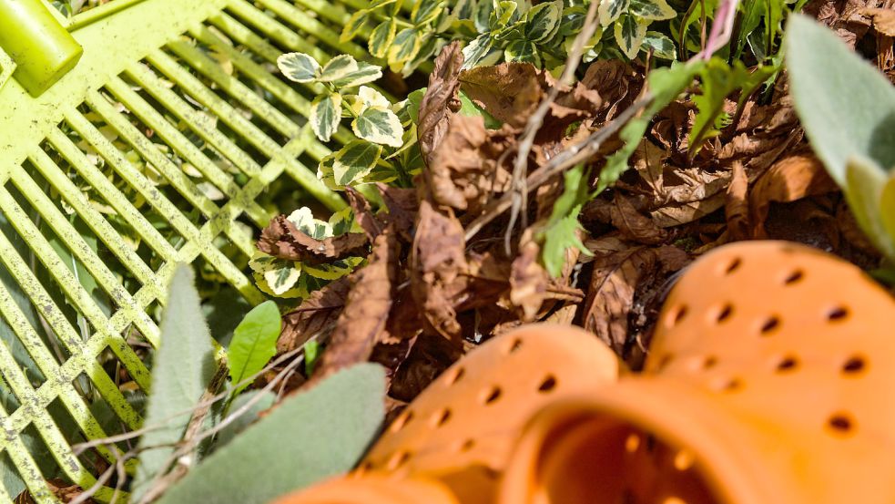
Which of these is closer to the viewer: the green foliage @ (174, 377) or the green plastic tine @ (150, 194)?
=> the green foliage
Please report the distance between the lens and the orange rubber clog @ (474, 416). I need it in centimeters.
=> about 36.8 cm
